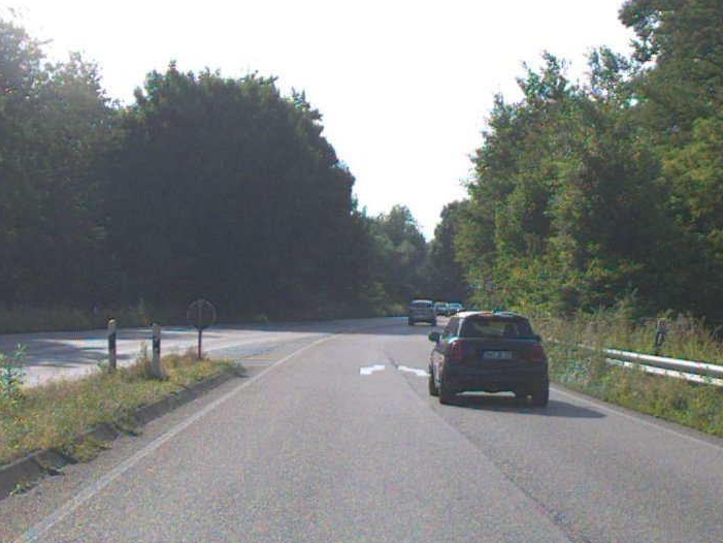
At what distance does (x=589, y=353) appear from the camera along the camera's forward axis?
32.2 metres

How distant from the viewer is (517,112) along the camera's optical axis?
74.8m

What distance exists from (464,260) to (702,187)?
50.0 feet

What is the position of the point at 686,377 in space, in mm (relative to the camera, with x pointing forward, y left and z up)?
(25505, -4975, -1551)

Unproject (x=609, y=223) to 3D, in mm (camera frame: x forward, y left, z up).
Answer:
(52310, -7775, 1416)

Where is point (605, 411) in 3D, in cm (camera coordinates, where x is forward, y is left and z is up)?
(2660, -391, -212)

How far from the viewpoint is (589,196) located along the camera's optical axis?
174ft

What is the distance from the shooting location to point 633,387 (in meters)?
27.6

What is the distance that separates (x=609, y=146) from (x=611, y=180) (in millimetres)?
1401

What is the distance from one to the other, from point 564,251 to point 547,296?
265 centimetres

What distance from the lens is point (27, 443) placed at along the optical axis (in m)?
15.5

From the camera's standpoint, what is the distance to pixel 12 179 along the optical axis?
73.9 meters

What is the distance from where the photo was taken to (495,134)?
76.3 meters

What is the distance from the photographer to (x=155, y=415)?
72.9 ft

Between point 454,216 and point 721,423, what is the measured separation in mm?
57576

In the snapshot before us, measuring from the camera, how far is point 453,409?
25.7 metres
